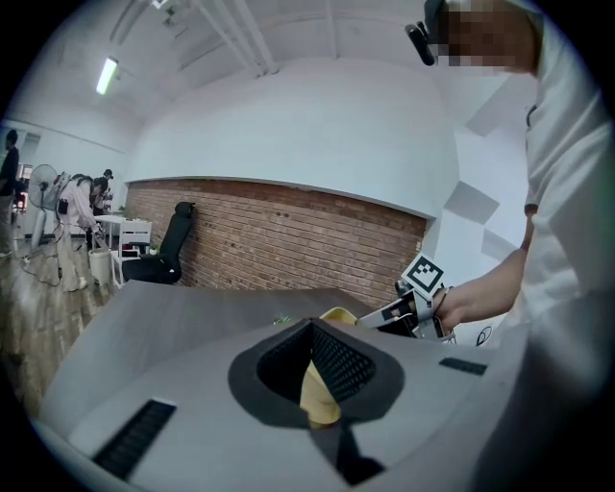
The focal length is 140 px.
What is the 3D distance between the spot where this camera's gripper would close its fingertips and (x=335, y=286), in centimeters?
100.9

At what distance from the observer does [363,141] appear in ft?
2.792

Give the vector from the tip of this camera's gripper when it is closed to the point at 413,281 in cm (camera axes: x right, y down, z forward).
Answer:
(17.4, 0.4, 10.3)

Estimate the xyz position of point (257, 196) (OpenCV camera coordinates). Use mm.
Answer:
(-439, -444, 1182)

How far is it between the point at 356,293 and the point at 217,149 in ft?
5.918

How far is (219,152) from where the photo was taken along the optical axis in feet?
3.645

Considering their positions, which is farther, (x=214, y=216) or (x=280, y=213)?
(x=214, y=216)

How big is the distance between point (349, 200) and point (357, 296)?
72.6cm

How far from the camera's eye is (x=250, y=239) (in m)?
1.204

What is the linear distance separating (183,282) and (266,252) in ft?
4.243

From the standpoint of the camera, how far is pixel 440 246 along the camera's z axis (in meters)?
0.724

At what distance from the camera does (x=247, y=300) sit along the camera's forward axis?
0.584 meters

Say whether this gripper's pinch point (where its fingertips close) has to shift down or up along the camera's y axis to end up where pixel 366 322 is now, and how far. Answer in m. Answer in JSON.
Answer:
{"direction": "down", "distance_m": 0.087}

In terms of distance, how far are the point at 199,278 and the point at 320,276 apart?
4.360 feet

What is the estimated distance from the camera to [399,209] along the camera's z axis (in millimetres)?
948

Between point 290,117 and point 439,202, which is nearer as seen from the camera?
point 439,202

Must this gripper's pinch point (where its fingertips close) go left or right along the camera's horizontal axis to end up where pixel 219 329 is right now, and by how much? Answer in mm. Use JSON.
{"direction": "left", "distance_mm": 275}

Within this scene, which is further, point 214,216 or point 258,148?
point 214,216

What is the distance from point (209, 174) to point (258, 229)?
0.752 meters

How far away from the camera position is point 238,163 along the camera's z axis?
106.5cm

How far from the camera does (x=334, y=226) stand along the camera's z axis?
1.054 metres

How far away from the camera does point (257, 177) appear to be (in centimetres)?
103.0

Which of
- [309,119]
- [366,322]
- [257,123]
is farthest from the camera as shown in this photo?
[257,123]

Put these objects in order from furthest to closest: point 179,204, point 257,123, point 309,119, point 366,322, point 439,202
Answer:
1. point 179,204
2. point 257,123
3. point 309,119
4. point 439,202
5. point 366,322

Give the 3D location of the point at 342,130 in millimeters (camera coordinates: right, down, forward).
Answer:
(257, -863, 876)

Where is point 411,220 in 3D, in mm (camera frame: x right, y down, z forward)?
(773, -200, 930)

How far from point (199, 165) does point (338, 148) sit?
137.7 cm
